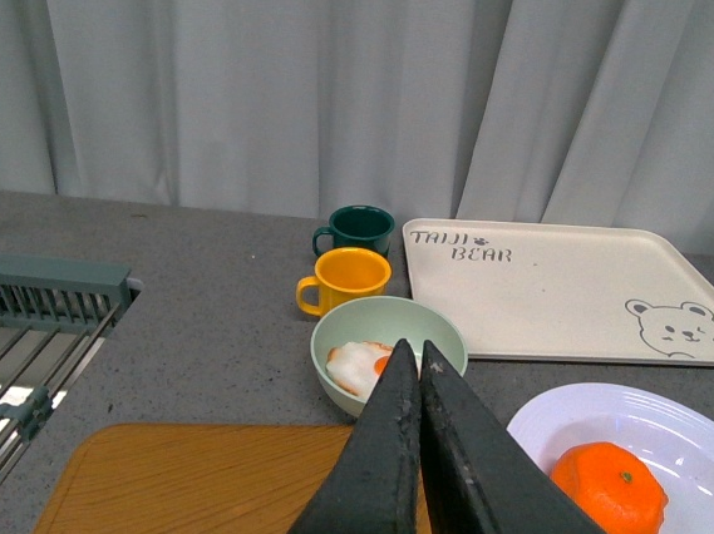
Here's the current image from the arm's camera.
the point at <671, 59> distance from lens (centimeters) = 56.6
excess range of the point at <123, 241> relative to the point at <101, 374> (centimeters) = 19.8
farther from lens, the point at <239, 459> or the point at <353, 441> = point at <239, 459>
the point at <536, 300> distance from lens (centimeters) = 58.2
